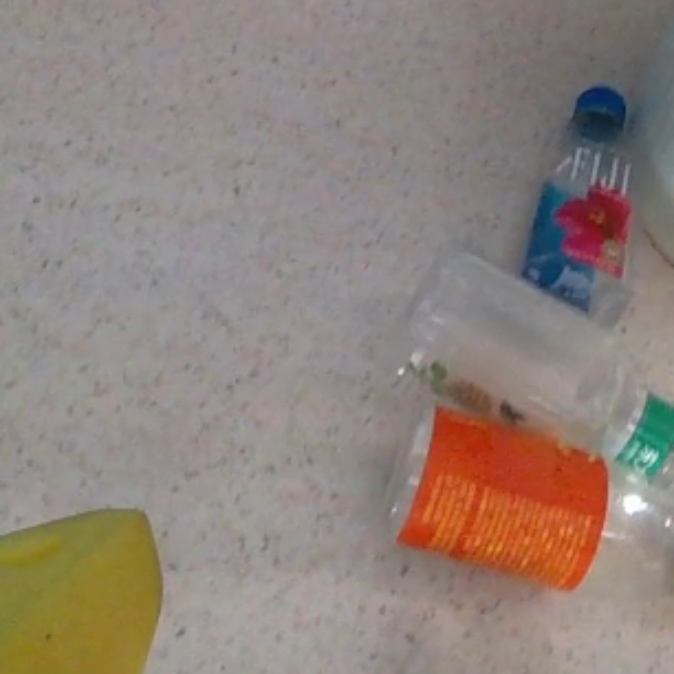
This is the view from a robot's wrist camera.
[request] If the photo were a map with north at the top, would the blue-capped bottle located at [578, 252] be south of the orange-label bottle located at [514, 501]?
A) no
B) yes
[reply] A)
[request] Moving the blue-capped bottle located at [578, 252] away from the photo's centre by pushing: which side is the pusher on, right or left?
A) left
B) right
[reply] A)
